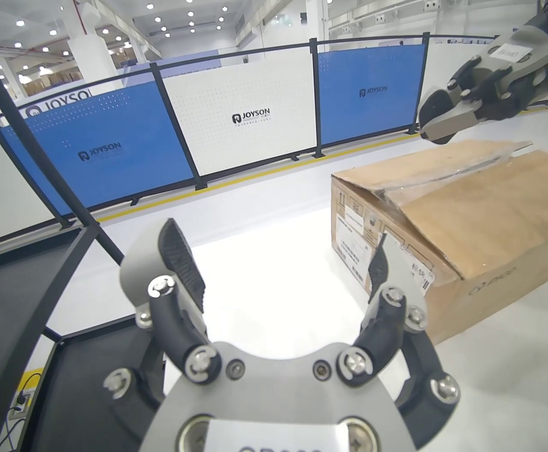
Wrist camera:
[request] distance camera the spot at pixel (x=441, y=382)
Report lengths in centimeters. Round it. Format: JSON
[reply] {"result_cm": 6}
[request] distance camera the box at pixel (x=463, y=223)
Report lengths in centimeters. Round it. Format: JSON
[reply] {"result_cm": 20}
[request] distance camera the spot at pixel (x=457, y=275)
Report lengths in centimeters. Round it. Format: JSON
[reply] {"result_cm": 16}
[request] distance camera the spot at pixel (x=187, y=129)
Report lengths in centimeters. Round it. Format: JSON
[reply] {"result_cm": 204}
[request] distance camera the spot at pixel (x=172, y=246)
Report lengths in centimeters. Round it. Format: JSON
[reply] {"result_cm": 9}
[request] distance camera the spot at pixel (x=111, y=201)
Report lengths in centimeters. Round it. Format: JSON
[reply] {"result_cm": 217}
